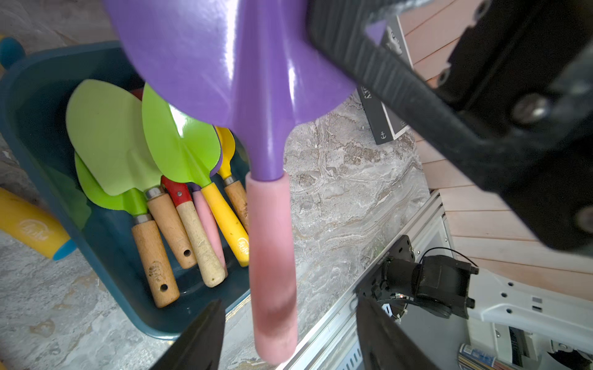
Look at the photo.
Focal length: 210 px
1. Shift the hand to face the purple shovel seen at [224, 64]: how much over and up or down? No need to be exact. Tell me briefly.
2 cm left and 9 cm up, roughly.
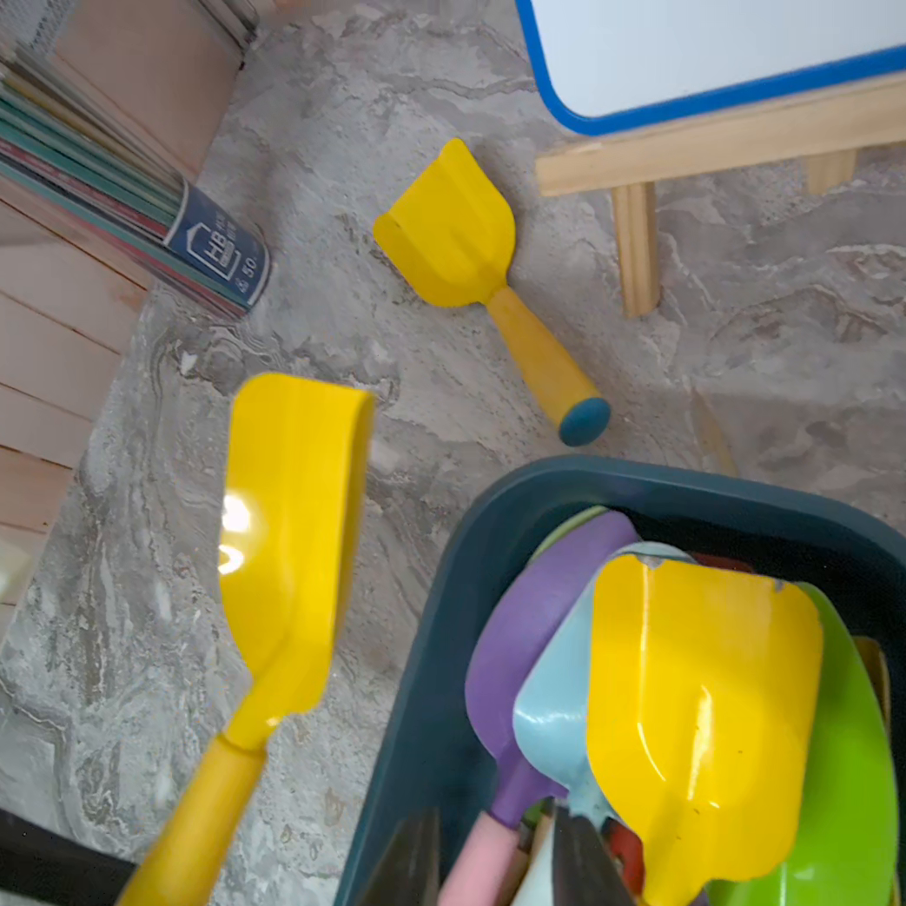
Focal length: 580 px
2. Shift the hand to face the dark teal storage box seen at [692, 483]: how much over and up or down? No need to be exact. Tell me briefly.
6 cm right and 1 cm up, roughly.
